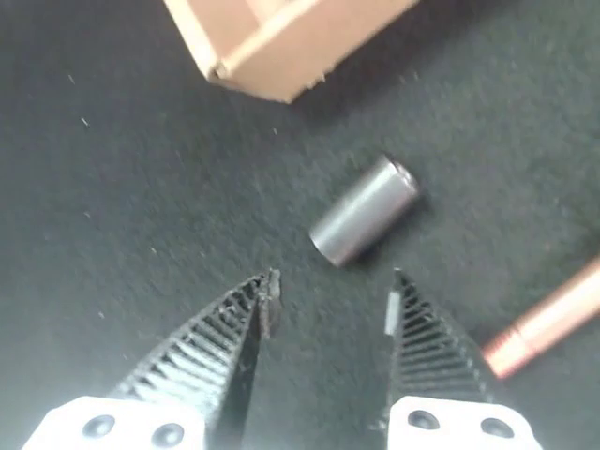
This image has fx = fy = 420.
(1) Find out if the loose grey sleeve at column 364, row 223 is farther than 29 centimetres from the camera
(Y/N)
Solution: N
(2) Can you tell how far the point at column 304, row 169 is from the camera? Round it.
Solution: 17 centimetres
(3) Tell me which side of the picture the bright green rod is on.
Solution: The rod is copper-coloured, not green; it's on the right.
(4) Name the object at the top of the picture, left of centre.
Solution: Part of a cardboard box
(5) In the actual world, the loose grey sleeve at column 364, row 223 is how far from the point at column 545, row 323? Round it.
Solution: 6 centimetres
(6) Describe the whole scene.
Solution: A gripper with two dark ribbed fingers on white mounts reaches in from the bottom over a dark, speckled surface. A small grey metallic cylinder lies just beyond the fingertips, with a copper-coloured rod to the right. The corner of an open cardboard box is visible at the top.
